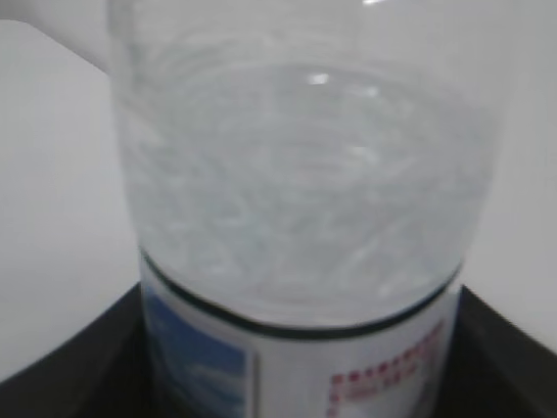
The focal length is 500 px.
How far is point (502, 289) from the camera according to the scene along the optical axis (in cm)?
41.9

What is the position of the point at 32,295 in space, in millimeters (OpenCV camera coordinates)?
(-166, 58, 352)

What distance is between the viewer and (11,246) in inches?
15.25

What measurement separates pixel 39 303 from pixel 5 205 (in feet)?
0.385

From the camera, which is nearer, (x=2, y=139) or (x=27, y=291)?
(x=27, y=291)

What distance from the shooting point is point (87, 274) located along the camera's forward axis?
1.246ft

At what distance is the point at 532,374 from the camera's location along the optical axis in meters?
0.072

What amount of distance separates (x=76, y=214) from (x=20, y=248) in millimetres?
57

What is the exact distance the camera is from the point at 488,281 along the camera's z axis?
422 millimetres

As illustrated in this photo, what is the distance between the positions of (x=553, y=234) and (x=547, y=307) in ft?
0.207

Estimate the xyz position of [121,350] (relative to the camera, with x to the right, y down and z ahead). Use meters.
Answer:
(-0.024, 0.021, 0.080)

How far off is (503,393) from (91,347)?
0.061 meters

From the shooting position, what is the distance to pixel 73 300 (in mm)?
355

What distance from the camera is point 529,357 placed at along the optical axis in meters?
0.075

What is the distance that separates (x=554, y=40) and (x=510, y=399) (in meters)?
0.335

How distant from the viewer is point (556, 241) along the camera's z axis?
0.379 m

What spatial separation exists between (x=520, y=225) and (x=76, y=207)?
367 millimetres

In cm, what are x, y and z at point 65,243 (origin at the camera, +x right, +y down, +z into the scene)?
(-16.5, 2.7, 40.3)

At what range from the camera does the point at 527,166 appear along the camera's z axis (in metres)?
0.373
